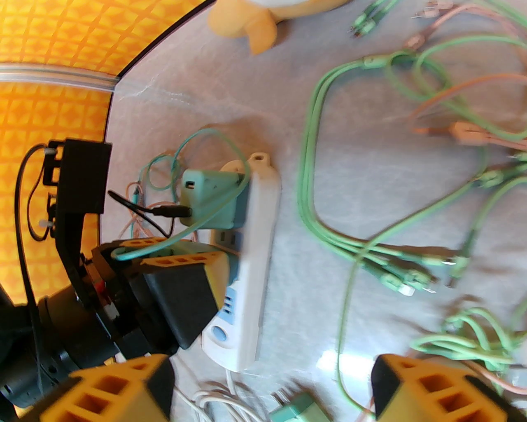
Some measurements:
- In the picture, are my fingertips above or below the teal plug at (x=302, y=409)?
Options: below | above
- above
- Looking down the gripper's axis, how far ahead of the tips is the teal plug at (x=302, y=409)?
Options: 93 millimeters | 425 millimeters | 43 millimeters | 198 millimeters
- 43 millimeters
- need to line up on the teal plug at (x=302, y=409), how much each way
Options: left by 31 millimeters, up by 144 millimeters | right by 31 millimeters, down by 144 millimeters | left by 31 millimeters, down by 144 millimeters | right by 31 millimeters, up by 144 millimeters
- right by 31 millimeters, down by 144 millimeters
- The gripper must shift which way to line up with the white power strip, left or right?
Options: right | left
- left
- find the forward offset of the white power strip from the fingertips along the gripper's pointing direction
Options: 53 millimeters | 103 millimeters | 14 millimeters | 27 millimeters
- 103 millimeters
